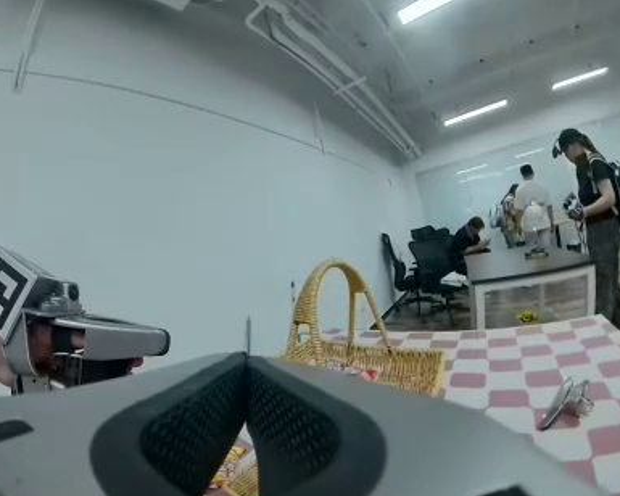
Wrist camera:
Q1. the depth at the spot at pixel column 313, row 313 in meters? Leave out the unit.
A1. 0.22

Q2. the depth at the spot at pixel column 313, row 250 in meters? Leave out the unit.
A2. 2.08

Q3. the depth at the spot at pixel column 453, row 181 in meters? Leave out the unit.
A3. 4.84

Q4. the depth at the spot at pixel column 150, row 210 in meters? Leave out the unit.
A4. 1.01

